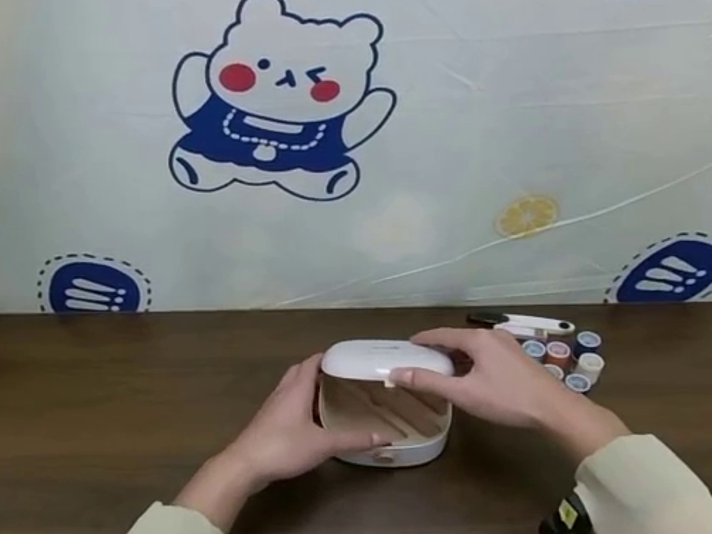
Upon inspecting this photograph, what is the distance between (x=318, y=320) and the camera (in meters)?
0.80

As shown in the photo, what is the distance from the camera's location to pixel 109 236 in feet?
2.24

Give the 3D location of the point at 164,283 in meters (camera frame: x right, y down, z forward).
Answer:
(-0.213, 0.020, 0.732)

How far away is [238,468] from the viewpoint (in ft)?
1.53

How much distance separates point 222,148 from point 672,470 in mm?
452

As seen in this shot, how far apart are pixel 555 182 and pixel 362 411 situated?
0.30 metres

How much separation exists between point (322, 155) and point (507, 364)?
26.3 cm

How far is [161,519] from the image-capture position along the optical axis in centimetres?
42.6

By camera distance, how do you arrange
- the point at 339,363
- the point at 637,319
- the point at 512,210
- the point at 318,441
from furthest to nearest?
the point at 637,319 → the point at 512,210 → the point at 339,363 → the point at 318,441

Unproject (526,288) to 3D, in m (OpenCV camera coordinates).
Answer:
(0.193, 0.028, 0.760)

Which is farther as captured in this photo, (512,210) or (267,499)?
(512,210)

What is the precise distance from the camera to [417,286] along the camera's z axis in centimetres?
75.2

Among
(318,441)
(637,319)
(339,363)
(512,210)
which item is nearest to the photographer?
(318,441)

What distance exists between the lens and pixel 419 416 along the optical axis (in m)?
0.59

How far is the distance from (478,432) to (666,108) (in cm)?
36.4

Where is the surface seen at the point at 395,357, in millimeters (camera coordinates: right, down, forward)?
(35, 88, 579)

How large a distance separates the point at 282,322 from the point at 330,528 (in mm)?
301

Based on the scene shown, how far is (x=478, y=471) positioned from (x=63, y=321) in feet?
1.66

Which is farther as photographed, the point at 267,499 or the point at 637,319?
the point at 637,319

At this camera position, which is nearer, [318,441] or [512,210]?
[318,441]

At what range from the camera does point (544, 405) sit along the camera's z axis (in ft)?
1.65

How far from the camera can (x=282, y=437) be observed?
1.657ft

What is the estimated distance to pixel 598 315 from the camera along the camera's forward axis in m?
0.81
